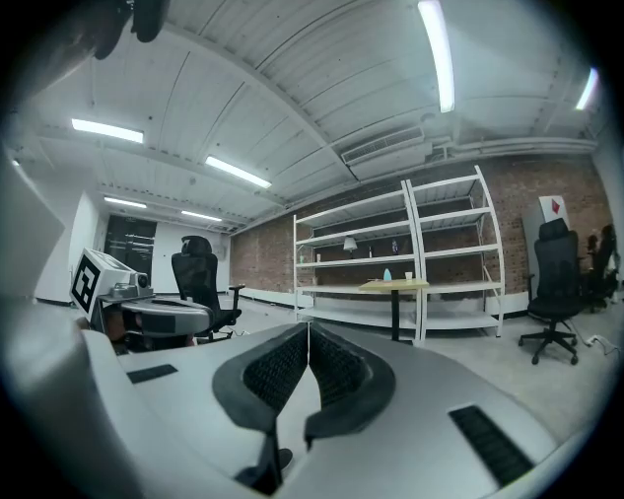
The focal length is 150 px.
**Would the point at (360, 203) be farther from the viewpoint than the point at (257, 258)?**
Nope.

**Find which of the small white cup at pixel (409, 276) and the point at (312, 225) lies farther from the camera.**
The point at (312, 225).

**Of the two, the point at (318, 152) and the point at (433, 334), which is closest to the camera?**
The point at (433, 334).

